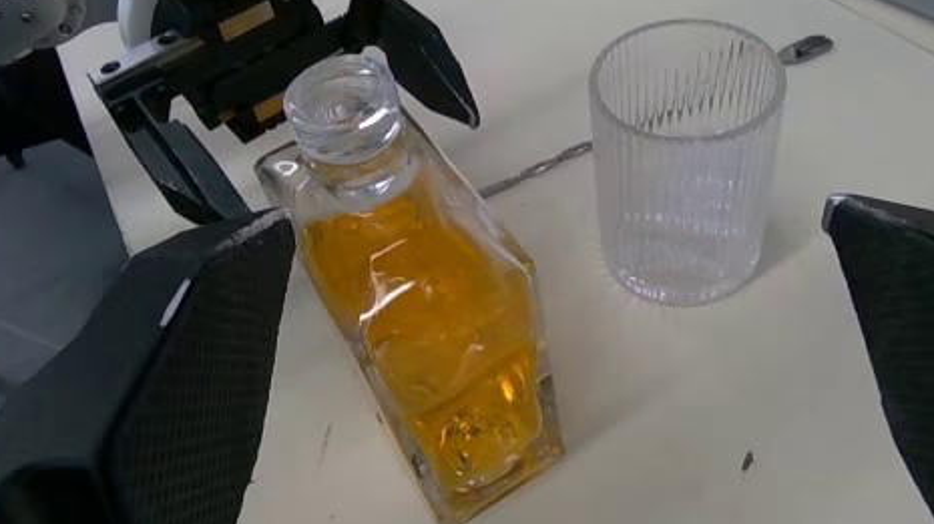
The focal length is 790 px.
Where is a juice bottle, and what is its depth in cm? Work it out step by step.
Position in the image: (428, 286)
Edge pixels: (336, 322), (504, 232)
Span in pixels = sqrt((504 - 336)**2 + (322 - 232)**2) = 191 px
Physical span ~ 5.1 cm
Depth = focal length * physical span / span in pixels = 790 * 5.1 / 191 = 21.1 cm
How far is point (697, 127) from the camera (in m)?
0.310
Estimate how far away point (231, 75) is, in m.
0.264
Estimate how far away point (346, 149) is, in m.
0.196
